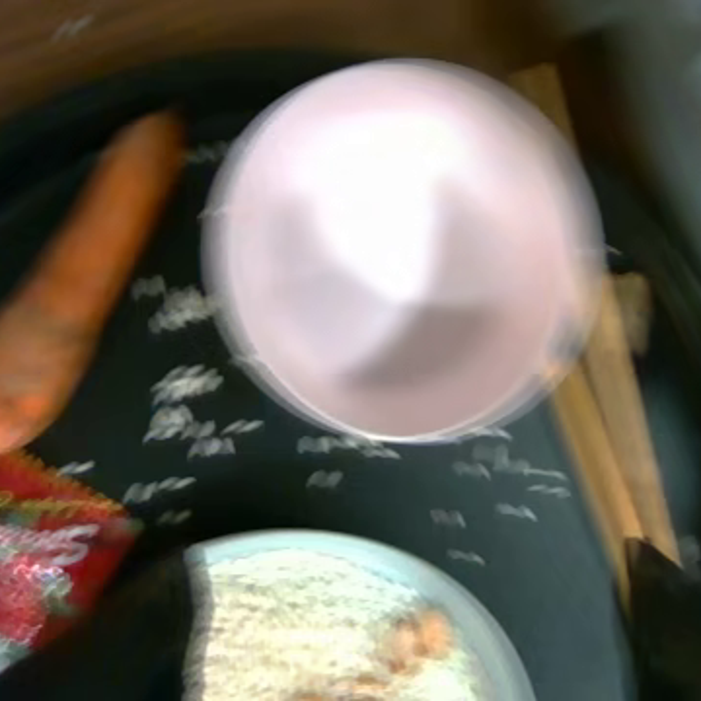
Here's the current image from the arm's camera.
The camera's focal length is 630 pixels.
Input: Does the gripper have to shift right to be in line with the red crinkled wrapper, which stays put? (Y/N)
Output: N
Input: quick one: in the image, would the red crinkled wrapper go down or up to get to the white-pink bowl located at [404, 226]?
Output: up
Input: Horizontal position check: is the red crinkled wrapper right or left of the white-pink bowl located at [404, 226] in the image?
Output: left
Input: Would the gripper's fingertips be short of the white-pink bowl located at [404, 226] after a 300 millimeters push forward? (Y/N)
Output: N
